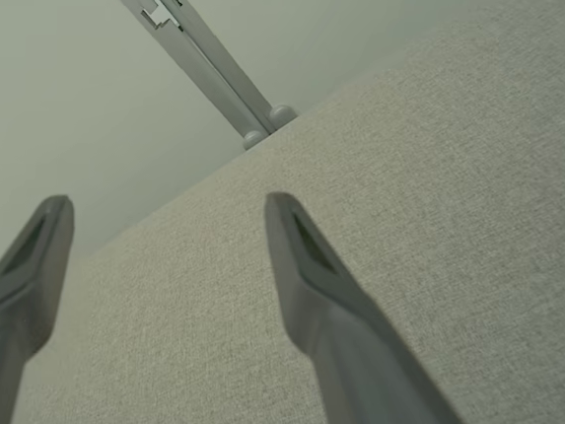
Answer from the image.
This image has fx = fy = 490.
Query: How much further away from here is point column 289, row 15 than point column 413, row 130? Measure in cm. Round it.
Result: Approx. 35 cm.
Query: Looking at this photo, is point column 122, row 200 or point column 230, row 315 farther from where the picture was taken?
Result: Point column 122, row 200.
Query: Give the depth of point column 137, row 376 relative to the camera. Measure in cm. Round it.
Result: Approx. 33 cm.
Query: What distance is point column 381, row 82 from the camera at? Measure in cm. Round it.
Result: Approx. 41 cm.
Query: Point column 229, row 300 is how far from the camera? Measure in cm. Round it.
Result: Approx. 33 cm.
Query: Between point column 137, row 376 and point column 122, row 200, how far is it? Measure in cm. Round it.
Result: Approx. 53 cm.
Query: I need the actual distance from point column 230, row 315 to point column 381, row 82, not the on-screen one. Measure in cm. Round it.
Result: Approx. 22 cm.
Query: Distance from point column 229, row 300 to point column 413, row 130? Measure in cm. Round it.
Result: Approx. 16 cm.
